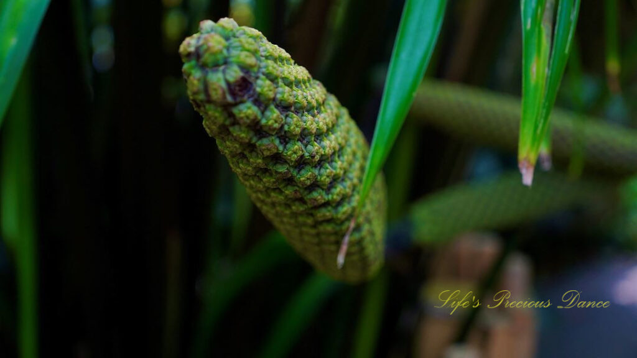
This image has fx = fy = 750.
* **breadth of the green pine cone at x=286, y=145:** 0.058 m
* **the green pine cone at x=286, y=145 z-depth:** 0.337 m
